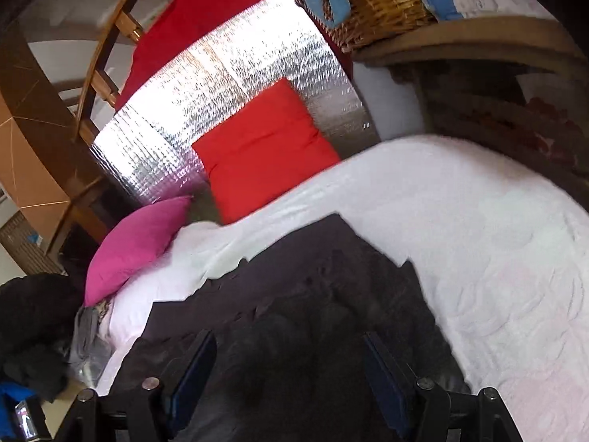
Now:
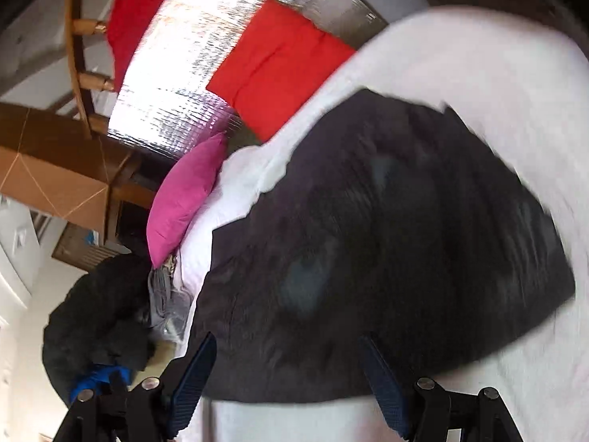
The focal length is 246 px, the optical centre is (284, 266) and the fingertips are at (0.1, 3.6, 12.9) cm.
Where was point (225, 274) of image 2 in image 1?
[158, 355]
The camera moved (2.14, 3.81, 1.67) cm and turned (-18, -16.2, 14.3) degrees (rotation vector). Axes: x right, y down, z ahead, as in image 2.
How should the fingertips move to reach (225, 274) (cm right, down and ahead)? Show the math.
Same point in image 1: (158, 355)
Lens distortion: too large to triangulate
Estimated depth ≈ 33.9 cm
Right of the camera ≈ -8.4 cm
Down from the camera ≈ 1.1 cm
Offset = (right, down, depth) − fingertips = (-8.4, 1.1, 33.9) − (0.1, 3.6, 12.9) = (-8.5, -2.5, 21.0) cm
Would closing now pinch that exact spot? no
